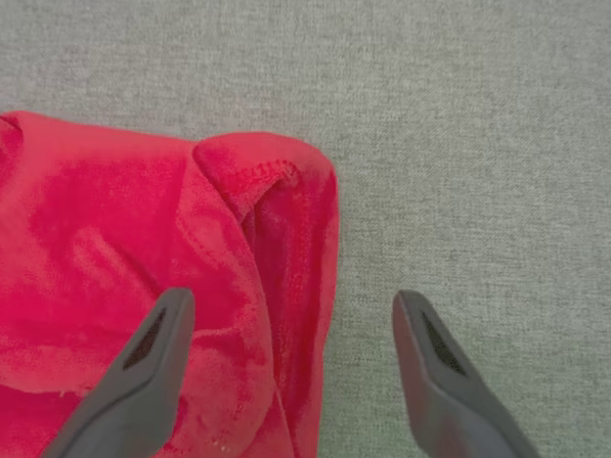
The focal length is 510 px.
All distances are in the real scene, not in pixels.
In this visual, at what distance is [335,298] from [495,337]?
0.171 ft

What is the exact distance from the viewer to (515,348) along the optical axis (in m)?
0.163

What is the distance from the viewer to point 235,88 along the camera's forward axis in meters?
0.179

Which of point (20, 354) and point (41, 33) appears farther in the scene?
point (41, 33)

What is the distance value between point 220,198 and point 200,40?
0.082m

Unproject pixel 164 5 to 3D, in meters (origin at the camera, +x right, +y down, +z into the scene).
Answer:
(-0.053, -0.085, 0.187)

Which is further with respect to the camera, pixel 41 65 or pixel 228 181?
pixel 41 65

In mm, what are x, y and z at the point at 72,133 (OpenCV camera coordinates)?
(-70, -29, 148)

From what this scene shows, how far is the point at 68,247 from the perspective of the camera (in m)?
0.138

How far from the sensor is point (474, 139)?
18.0cm

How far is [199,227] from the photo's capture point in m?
0.131

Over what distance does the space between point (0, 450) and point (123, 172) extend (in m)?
0.088

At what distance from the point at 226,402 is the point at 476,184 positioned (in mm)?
109

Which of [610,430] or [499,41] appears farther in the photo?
[499,41]

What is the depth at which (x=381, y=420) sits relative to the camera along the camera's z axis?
0.512 feet

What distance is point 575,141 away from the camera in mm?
185

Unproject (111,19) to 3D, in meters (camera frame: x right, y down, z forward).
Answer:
(-0.073, -0.078, 0.183)

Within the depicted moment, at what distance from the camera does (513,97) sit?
187mm

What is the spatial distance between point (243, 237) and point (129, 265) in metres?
0.033

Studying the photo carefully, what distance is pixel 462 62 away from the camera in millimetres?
190

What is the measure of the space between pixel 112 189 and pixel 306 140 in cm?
6.8
